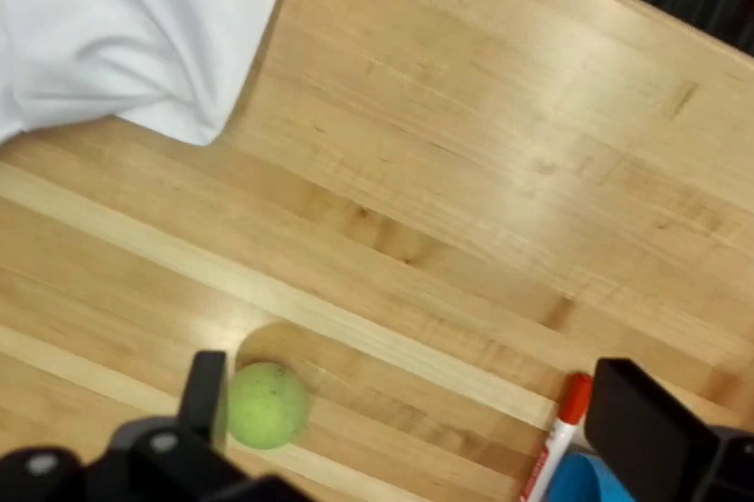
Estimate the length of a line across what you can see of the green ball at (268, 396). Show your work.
Actual span ≈ 6.4 cm
Opposite edges: (268, 361), (268, 450)
Apparent span = 450 − 361 = 89 px
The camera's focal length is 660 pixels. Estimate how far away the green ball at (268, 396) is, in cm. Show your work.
Depth = focal length × actual span / apparent span = 660 × 6.4 / 89 = 47.5 cm
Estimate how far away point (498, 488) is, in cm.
55.8
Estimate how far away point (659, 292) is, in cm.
47.2
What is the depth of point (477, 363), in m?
0.51
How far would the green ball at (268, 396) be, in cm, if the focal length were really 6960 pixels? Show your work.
Depth = focal length × actual span / apparent span = 6960 × 6.4 / 89 = 500.5 cm
